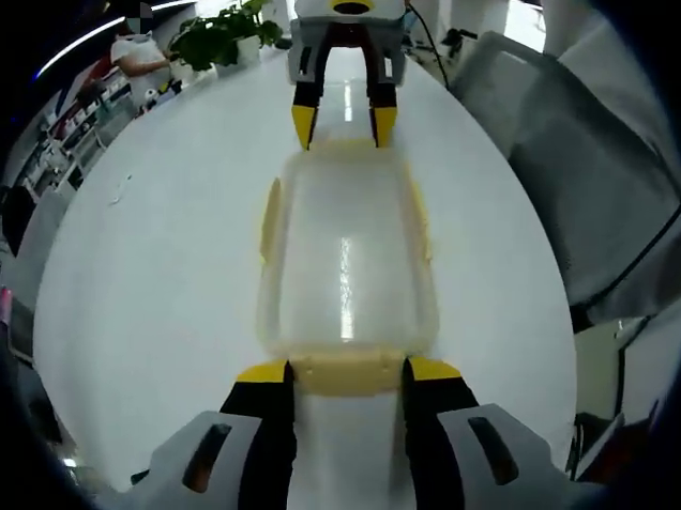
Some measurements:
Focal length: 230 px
The camera's distance to point 486,421 comes out to 4.5 centimetres.
Of the pair point 395,80 and point 429,160, the one farther out is point 429,160.
Between point 281,267 and point 167,166, the object deeper in the scene is point 167,166.
Point 228,309 is at a depth of 14.6 centimetres.
The image puts point 448,104 at a depth of 28.0 centimetres.
